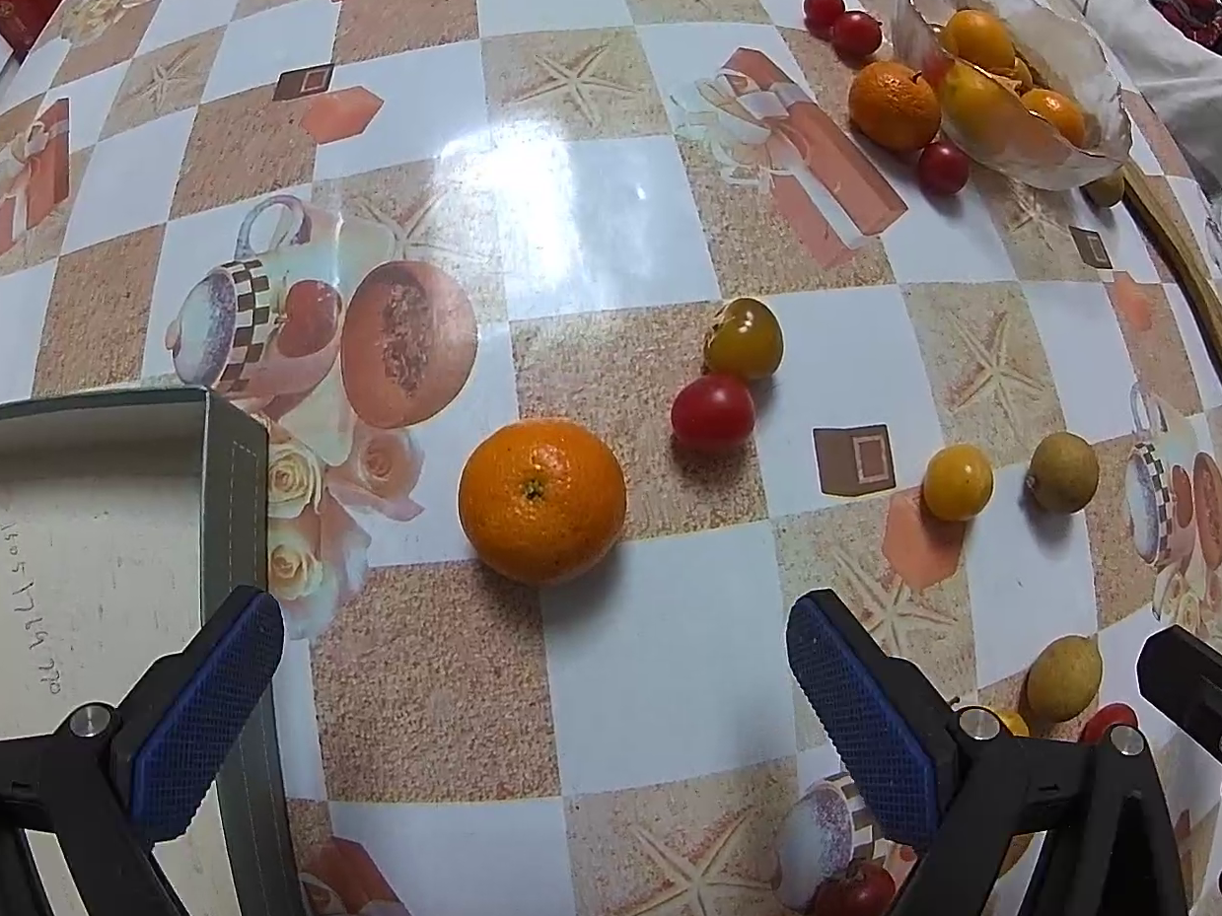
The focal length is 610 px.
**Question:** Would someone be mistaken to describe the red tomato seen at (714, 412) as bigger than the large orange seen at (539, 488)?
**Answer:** yes

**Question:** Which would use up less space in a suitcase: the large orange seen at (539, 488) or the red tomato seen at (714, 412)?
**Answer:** the red tomato

